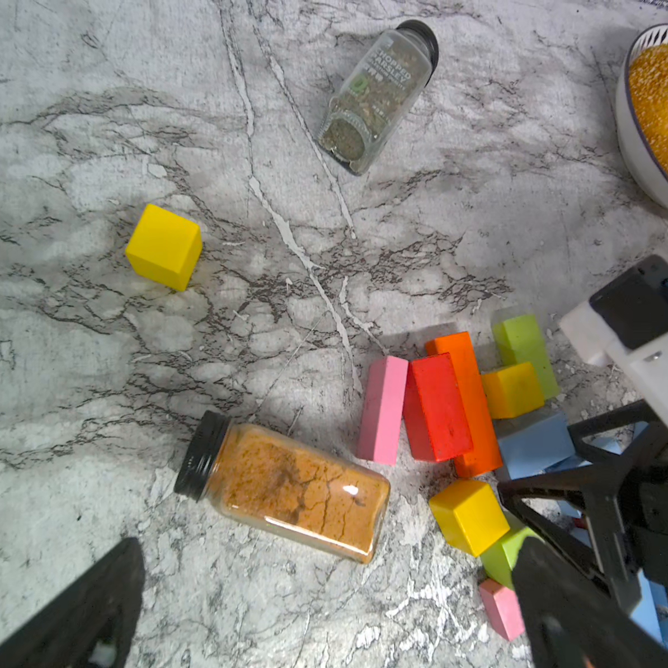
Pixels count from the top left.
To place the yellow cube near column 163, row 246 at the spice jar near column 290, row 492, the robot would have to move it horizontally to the right in the image.
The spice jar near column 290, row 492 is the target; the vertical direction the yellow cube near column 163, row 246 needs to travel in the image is down.
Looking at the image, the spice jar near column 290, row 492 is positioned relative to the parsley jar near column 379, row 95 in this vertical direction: down.
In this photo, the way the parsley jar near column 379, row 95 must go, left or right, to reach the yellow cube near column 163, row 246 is left.
